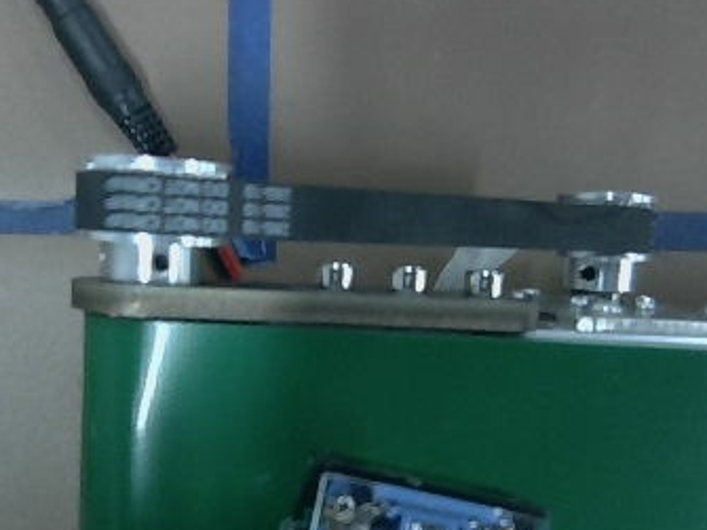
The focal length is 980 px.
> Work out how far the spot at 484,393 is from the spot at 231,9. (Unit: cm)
11.3 centimeters.
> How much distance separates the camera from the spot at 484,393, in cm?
17.7 centimeters.
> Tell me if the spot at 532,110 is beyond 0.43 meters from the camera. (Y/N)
N.
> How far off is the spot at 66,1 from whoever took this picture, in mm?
219 millimeters.
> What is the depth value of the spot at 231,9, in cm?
23.4 centimeters.
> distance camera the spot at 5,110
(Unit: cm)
22.4 centimeters.
